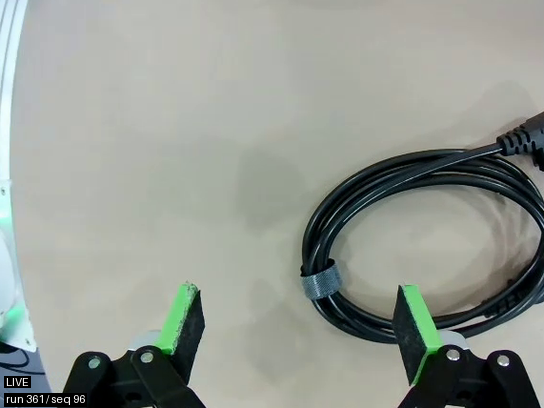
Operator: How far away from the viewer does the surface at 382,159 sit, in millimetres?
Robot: approximately 182 millimeters
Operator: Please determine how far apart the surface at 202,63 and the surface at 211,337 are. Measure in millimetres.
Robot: approximately 165 millimeters
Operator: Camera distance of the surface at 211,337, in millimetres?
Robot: approximately 202 millimeters
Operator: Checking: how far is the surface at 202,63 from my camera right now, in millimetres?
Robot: approximately 186 millimeters
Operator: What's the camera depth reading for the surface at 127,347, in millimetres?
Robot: approximately 209 millimeters
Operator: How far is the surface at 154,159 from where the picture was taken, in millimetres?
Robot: approximately 194 millimeters
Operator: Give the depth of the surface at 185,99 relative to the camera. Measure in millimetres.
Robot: approximately 189 millimeters
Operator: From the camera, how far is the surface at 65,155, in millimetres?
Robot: approximately 200 millimeters
